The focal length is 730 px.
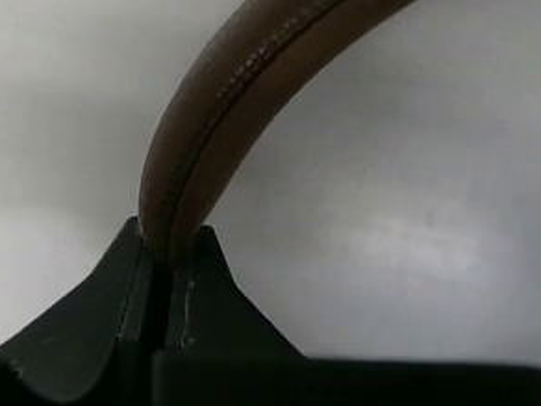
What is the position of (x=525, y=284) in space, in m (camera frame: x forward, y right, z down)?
(0.172, 0.057, 0.018)

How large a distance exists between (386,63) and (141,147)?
0.053m

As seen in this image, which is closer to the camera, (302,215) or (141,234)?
(141,234)

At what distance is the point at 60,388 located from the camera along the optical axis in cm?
6.5

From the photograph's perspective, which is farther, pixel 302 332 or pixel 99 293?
pixel 302 332

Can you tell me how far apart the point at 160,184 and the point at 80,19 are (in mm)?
45

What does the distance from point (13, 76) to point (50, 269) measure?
0.045 metres

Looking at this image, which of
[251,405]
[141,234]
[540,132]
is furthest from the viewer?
[540,132]

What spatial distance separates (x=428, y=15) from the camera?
5.66 inches

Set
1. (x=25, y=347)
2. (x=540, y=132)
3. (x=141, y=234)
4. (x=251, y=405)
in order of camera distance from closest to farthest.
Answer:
(x=251, y=405), (x=25, y=347), (x=141, y=234), (x=540, y=132)

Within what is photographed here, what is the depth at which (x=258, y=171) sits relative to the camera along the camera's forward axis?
0.155 meters

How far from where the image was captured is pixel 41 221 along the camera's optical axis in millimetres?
155

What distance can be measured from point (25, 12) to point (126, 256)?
0.055 m

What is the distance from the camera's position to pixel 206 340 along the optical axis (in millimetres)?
86

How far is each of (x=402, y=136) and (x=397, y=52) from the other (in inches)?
0.70

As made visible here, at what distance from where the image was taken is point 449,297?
172 millimetres

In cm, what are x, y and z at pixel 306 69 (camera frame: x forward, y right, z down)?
(10.5, 0.5, -1.9)

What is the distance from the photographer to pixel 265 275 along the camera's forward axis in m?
0.166

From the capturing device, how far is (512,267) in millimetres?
170

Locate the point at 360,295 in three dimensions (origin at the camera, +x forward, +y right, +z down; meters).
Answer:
(0.170, 0.020, 0.021)

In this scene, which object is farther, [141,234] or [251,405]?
[141,234]

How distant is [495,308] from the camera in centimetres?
17.5

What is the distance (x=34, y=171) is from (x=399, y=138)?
77mm
